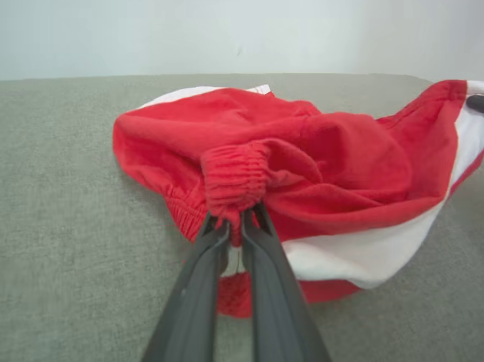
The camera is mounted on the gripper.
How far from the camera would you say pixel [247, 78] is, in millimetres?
Roughly 416 millimetres.

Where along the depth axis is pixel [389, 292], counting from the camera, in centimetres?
It's 17.0 centimetres away.

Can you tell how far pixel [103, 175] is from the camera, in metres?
Its depth is about 0.192 metres.

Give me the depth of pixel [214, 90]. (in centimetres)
Its depth is about 28.4 centimetres.

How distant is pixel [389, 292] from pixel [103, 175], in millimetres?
Best guess: 210 millimetres.

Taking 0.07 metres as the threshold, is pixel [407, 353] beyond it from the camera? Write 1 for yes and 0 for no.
1

